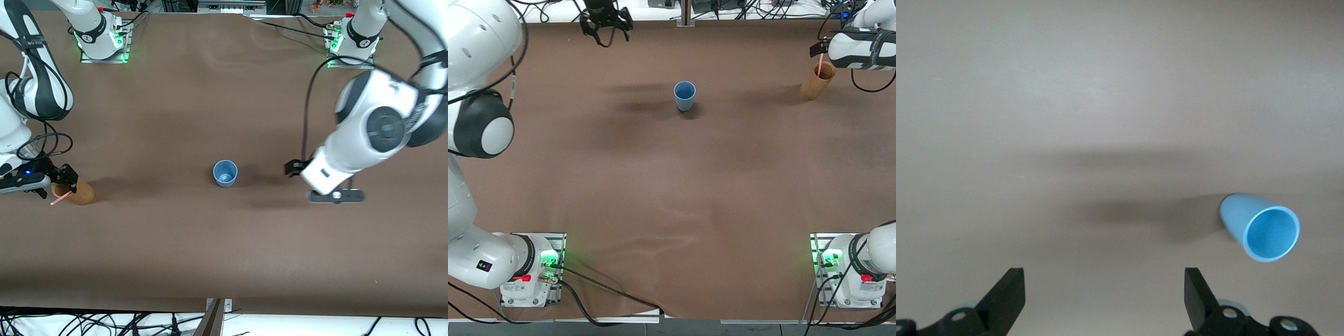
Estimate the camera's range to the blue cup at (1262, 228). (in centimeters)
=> Maybe 43.4 cm.
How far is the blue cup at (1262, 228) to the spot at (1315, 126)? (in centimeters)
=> I get 19.3 cm.
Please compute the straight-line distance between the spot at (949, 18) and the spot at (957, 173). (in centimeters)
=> It's about 21.5 cm.
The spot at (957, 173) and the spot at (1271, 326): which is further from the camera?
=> My answer is the spot at (957, 173).
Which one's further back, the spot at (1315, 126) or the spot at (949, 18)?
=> the spot at (1315, 126)
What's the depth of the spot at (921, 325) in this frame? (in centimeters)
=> I'd estimate 45.2 cm.
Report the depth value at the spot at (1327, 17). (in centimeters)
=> 40.9 cm, roughly.
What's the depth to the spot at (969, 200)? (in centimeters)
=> 41.7 cm from the camera.
